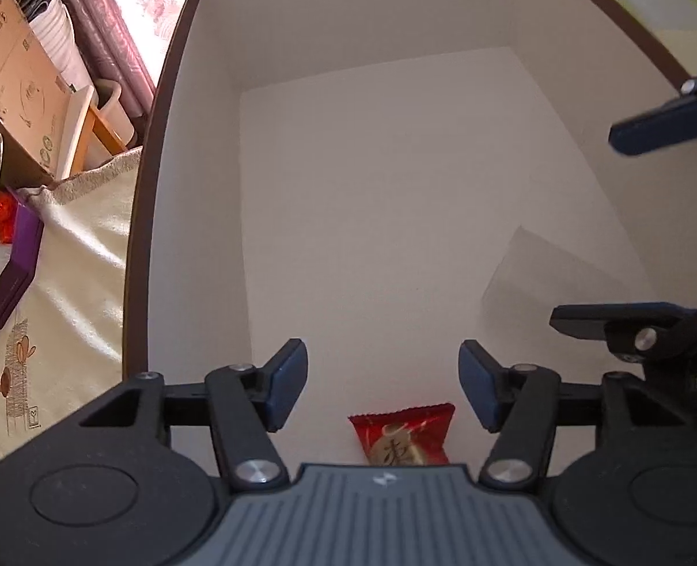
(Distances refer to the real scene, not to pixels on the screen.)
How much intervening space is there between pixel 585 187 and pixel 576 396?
208 mm

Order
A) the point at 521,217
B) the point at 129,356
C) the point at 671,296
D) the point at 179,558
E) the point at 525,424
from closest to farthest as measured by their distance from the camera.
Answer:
the point at 179,558, the point at 525,424, the point at 129,356, the point at 671,296, the point at 521,217

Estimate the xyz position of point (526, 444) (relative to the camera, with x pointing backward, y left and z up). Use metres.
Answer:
(-0.067, -0.030, -0.029)

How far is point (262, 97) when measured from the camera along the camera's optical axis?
1.021ft

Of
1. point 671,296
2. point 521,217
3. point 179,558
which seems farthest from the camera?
point 521,217

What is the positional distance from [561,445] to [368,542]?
0.167 metres

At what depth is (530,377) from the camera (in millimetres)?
91

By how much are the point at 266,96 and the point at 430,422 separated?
0.262m

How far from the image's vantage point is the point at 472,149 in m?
0.265

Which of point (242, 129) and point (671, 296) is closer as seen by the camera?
point (671, 296)

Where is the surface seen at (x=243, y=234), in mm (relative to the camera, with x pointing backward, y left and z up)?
(-262, 65, 29)

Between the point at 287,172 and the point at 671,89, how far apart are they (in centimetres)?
23.3

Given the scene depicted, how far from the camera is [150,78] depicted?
1.313m

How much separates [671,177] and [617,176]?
55 mm

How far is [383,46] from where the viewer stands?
296 mm

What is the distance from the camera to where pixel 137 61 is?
1220 mm

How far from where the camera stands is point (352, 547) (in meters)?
0.049

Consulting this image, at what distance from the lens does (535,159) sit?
0.842 feet

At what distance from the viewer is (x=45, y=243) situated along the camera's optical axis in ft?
2.149

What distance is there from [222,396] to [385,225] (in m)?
0.180

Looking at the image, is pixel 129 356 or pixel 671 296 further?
pixel 671 296

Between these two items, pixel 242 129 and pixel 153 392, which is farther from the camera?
pixel 242 129

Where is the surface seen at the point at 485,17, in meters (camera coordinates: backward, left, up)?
(-0.278, -0.104, 0.206)
